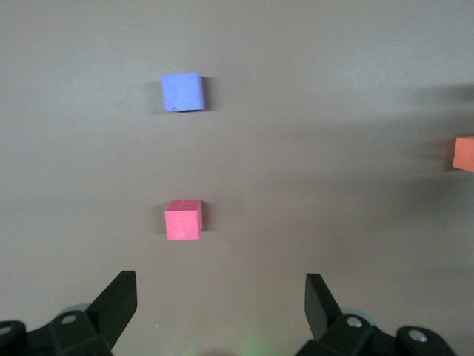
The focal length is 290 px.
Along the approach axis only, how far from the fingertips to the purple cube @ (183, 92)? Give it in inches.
13.2 in
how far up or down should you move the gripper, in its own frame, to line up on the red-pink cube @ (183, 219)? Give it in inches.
1.6 in down
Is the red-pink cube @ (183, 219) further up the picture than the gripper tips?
Yes
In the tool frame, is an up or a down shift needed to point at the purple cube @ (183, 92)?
Up
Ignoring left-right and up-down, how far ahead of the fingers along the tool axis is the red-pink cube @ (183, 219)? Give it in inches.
14.4 in
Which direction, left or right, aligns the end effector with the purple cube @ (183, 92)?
Left
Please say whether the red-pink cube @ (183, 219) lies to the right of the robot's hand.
No
